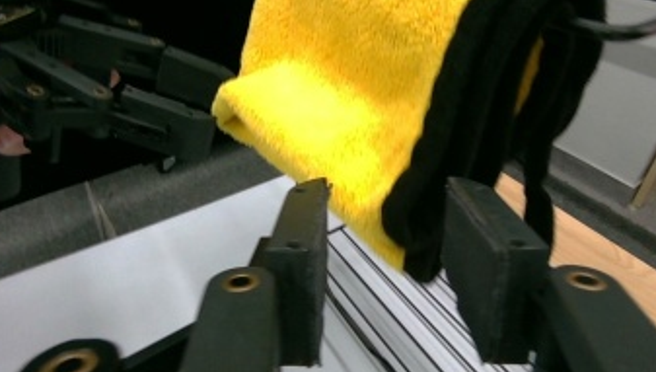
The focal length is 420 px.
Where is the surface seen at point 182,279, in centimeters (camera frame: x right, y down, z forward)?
(-13.0, 8.4, 38.6)

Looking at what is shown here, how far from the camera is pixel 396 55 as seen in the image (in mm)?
142

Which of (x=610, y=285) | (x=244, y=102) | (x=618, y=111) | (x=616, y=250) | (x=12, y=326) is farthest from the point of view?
(x=618, y=111)

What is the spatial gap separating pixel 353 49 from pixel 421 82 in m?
0.04

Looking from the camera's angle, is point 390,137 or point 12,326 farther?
point 12,326

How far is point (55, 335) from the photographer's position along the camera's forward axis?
1.138 ft

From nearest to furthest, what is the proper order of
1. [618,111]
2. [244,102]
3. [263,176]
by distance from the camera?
[244,102], [618,111], [263,176]

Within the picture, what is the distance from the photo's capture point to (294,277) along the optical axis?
7.2cm

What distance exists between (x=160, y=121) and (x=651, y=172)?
4.754 ft

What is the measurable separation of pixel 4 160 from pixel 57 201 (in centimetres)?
145.2

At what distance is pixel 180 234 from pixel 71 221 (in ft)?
3.90

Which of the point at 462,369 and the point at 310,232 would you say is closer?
the point at 310,232

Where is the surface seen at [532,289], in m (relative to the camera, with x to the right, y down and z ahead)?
(0.034, 0.017, 0.068)

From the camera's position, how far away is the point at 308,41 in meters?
0.18

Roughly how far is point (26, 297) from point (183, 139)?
0.918 ft

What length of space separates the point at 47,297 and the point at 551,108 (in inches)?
16.30

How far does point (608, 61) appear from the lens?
118.8cm

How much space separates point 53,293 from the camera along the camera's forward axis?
0.38 meters

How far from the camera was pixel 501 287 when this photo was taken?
2.70 inches

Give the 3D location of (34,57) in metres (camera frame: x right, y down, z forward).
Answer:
(-0.132, -0.058, 0.197)

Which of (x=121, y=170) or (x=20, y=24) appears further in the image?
(x=121, y=170)

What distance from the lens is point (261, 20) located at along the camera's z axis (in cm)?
19.2

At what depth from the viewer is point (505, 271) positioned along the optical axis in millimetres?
68
